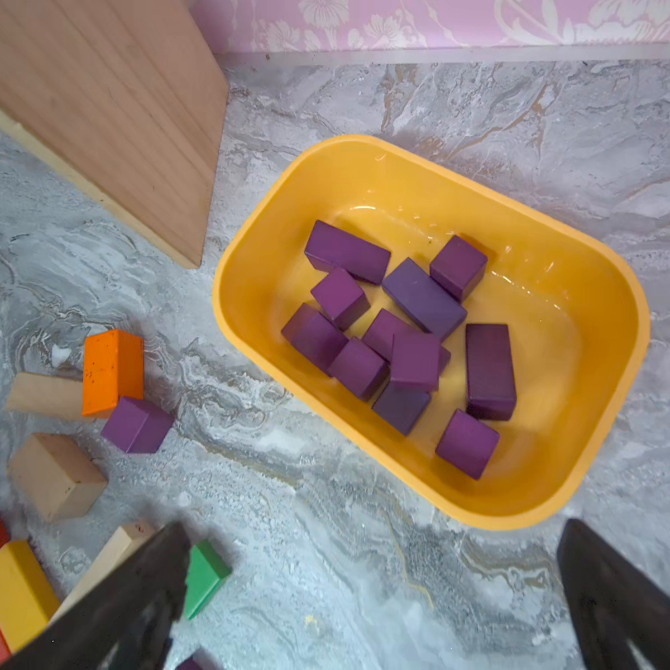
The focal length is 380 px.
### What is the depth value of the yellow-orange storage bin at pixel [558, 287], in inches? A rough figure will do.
10 in.

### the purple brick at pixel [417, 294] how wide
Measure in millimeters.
31 mm wide.

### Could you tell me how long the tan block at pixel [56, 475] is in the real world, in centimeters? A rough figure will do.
7 cm or so.

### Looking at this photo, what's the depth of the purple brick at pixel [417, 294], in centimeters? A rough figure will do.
28 cm, roughly.

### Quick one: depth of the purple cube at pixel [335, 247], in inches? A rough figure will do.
12 in from the camera.

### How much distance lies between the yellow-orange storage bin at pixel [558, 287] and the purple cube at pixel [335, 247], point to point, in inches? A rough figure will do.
6 in or so.

